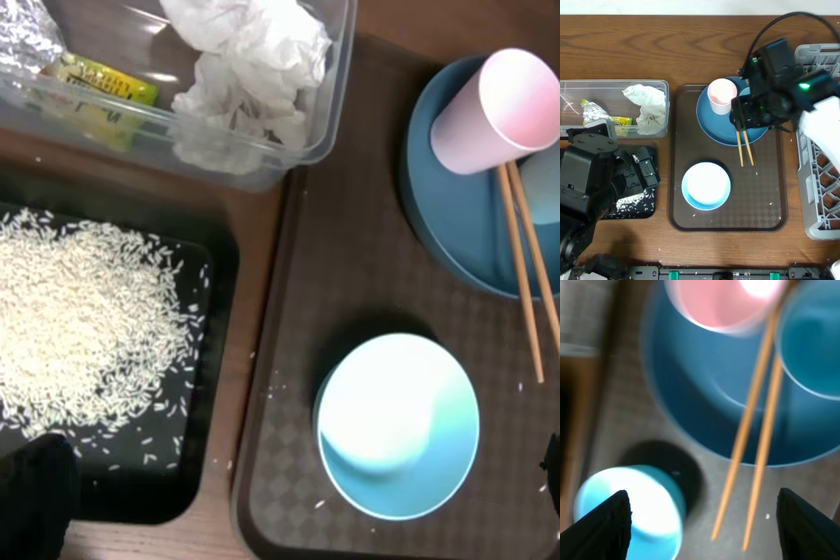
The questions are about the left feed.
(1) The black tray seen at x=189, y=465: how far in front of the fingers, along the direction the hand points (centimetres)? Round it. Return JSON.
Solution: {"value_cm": 17}
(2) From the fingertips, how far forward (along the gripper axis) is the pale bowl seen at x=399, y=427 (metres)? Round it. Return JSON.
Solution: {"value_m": 0.22}
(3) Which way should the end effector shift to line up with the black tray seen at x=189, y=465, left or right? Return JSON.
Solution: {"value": "left"}
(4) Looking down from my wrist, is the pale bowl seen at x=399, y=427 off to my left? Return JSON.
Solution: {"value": false}
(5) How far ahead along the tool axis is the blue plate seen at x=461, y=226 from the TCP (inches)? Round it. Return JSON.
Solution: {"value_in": 13}
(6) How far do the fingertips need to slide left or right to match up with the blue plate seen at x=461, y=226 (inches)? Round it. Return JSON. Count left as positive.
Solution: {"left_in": -5}
